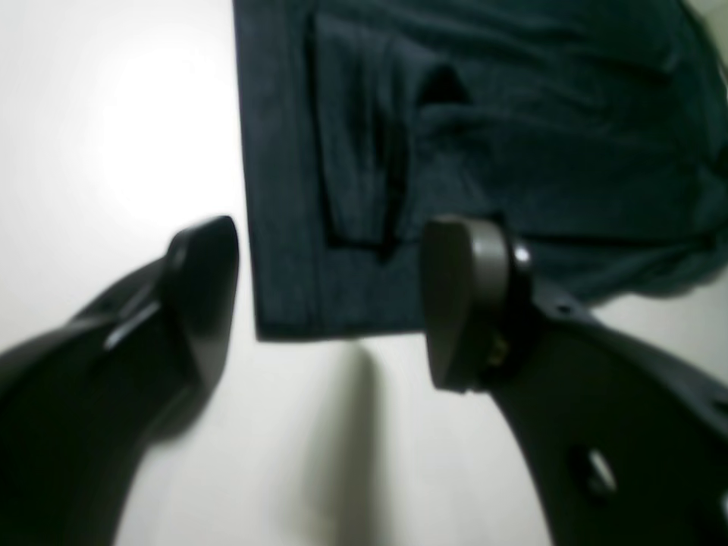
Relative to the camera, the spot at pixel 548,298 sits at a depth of 8.3 cm.
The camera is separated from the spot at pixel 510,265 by 8.0 cm.
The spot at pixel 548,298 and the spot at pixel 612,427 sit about 2.6 cm from each other.
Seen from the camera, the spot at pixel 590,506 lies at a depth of 6.9 cm.
